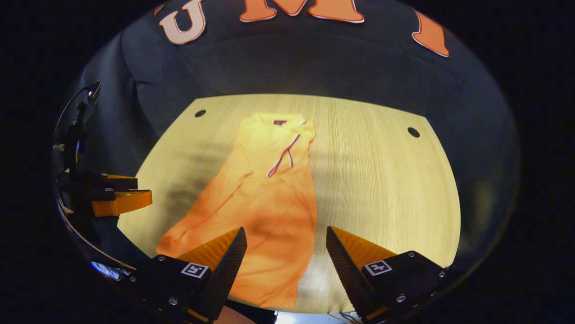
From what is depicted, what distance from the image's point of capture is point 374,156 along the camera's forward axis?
379 millimetres

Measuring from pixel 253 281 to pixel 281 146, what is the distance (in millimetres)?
361

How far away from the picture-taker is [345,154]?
39.0 cm

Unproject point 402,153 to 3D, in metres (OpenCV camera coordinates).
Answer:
(0.342, -0.030, 0.376)

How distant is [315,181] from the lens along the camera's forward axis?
346 mm

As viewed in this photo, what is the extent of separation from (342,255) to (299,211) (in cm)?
21.3

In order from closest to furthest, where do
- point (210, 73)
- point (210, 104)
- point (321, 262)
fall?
point (321, 262) < point (210, 73) < point (210, 104)

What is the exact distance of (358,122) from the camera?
0.47 m

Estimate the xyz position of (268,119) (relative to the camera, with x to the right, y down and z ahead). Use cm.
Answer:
(-6.0, -15.9, 50.0)

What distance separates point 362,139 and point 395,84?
0.29 metres

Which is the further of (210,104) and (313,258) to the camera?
(210,104)

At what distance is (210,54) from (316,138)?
21.46 inches

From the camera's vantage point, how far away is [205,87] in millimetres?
591

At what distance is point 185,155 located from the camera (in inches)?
16.75

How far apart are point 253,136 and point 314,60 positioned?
0.35 meters

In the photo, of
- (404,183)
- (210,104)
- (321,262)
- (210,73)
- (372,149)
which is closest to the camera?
(321,262)

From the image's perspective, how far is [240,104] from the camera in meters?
0.58

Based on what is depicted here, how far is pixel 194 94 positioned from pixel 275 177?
0.64 m

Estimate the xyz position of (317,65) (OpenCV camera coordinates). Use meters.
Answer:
(0.106, -0.370, 0.432)

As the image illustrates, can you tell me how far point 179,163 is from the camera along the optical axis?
0.40 m

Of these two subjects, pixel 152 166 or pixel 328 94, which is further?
pixel 328 94

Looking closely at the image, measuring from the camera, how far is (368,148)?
1.303ft

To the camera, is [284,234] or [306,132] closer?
[284,234]
